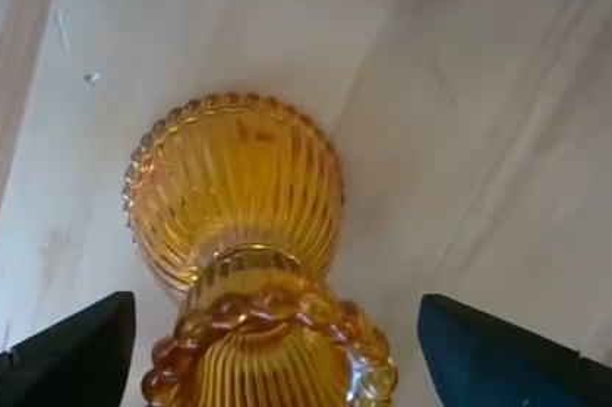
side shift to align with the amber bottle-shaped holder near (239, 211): left 1.0 centimetres
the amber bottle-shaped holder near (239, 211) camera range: 12.0 centimetres
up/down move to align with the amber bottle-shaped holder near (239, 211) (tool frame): up 1.9 centimetres
